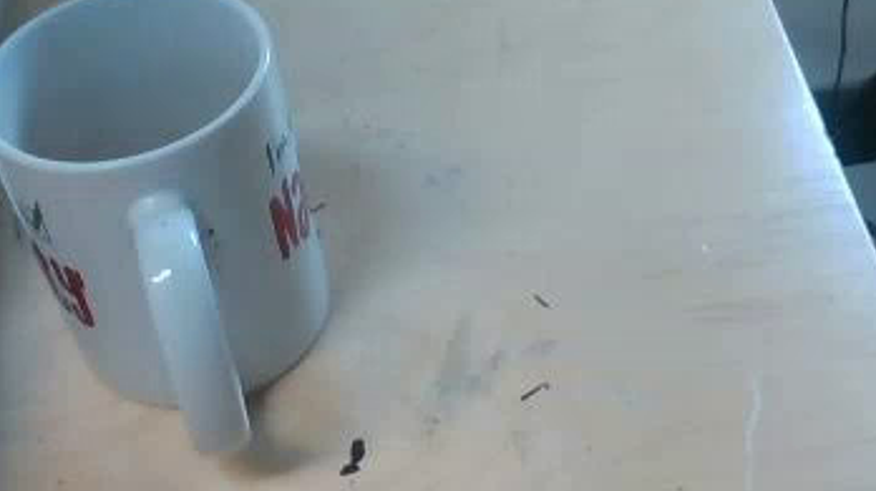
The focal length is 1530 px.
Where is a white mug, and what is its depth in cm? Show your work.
Pixel: (137, 129)
Edges: (43, 272), (297, 163)
Size in pixels = sqrt((297 - 43)**2 + (272 - 163)**2) = 276 px
Actual size ~ 7.8 cm
Distance = focal length * actual size / size in pixels = 1530 * 7.8 / 276 = 43.2 cm
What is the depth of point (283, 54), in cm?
57.6
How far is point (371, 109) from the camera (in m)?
0.547
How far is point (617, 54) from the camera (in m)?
0.550
